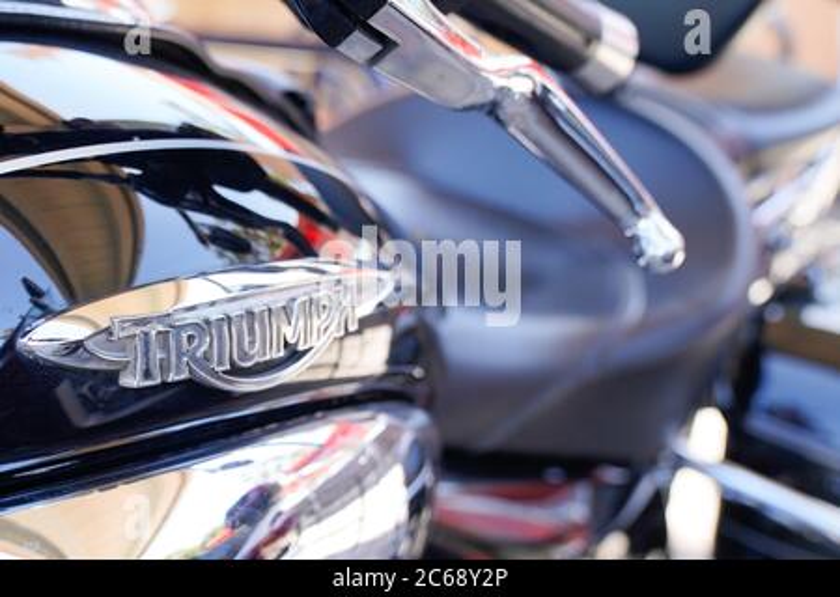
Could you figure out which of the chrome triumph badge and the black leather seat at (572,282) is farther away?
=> The black leather seat is farther.
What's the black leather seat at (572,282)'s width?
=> Looks like 317 mm.
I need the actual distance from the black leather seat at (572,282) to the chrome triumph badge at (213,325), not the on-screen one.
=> Approximately 432 mm.
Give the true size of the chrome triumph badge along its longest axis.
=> About 195 mm.
